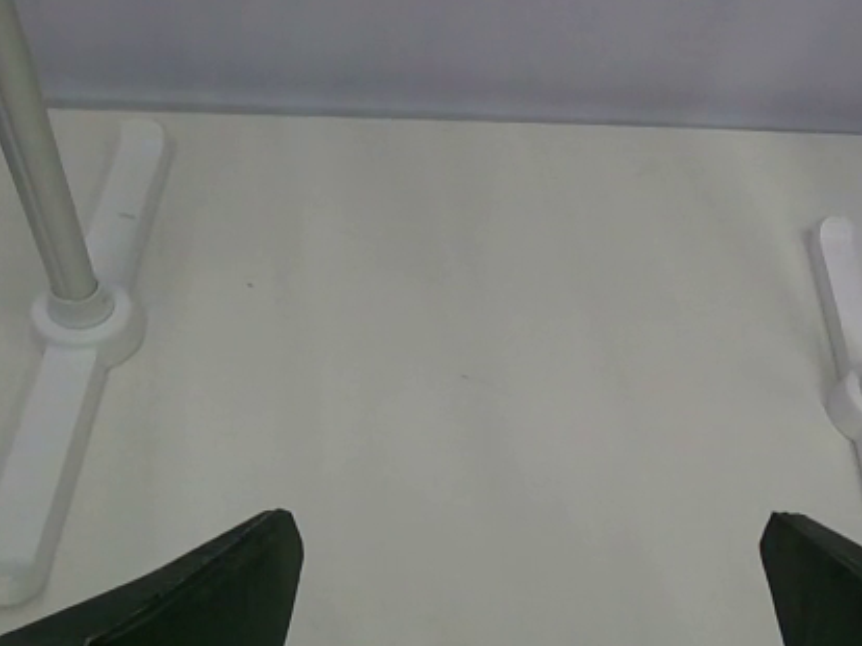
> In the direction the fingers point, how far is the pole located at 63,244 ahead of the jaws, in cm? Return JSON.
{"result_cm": 27}
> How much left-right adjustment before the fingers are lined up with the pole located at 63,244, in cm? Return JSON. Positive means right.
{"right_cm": -26}
